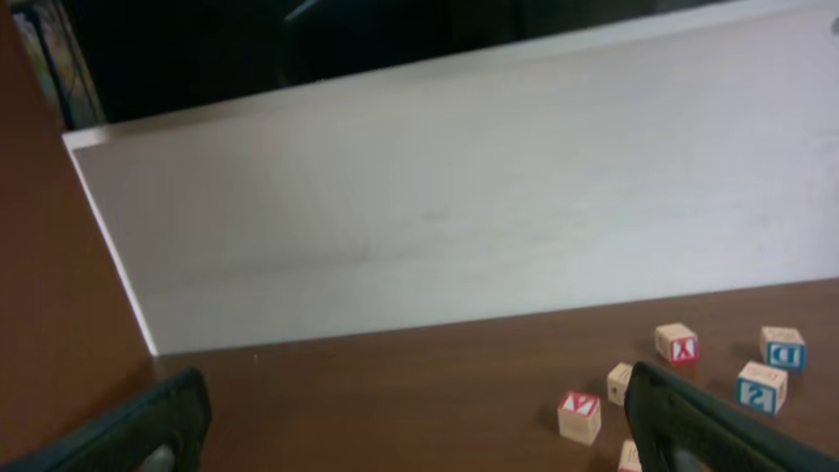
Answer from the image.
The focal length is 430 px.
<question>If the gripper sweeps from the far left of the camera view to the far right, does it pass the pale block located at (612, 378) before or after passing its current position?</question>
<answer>after</answer>
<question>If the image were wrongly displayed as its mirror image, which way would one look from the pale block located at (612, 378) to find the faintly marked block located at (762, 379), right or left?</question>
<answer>left</answer>
